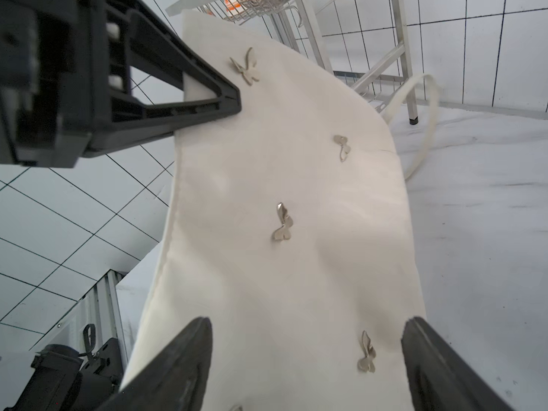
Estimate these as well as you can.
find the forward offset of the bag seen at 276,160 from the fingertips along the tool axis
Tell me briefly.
Approximately 107 millimetres.
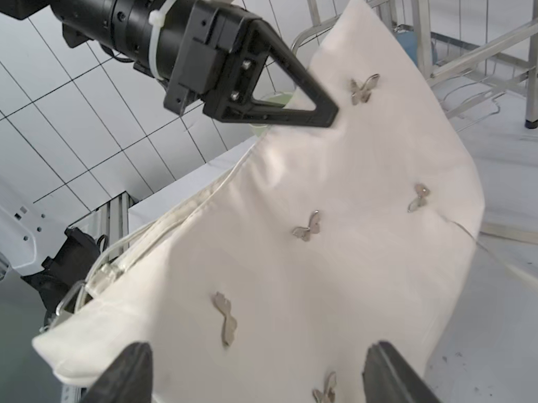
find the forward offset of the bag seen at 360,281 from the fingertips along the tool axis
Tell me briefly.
Approximately 123 millimetres.
